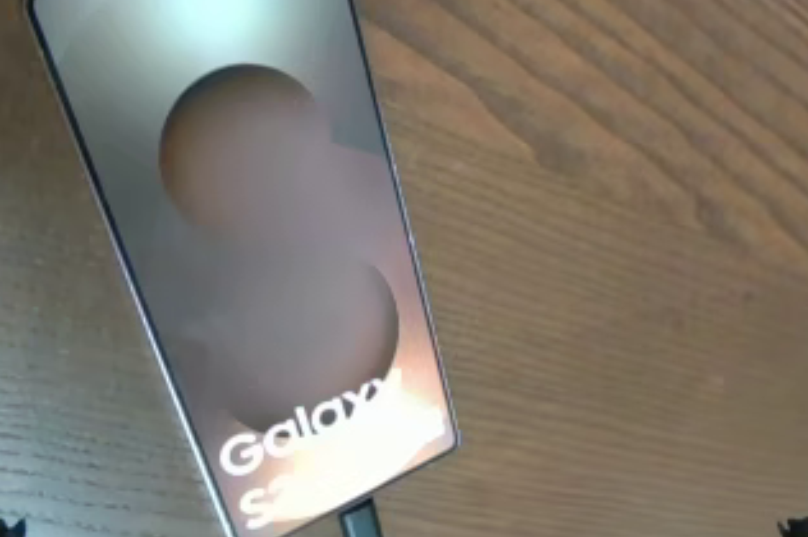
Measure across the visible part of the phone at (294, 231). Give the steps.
Real size ≈ 7.7 cm
Endpoints: (125, 274), (403, 204)
Apparent size = √((403 − 125)² + (274 − 204)²) = 287 px
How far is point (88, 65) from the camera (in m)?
0.187
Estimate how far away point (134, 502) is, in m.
0.228
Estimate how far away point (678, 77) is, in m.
0.289
